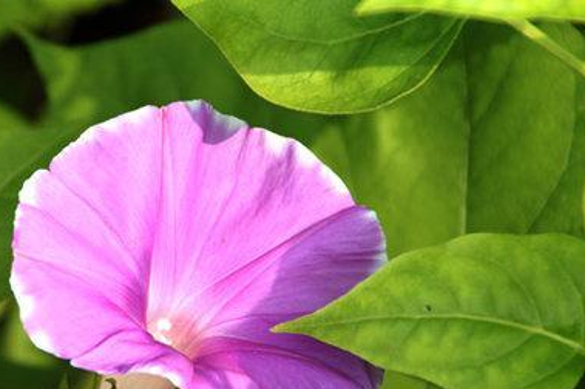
1. Compute the depth of the flower funnel shape at (196, 266) in camera coordinates. I need it in inches. Answer in JSON.
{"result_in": 13.4}
2. Compute the depth of the green leaf at (479, 317) in camera coordinates. I need it in inches. Answer in JSON.
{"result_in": 12.2}
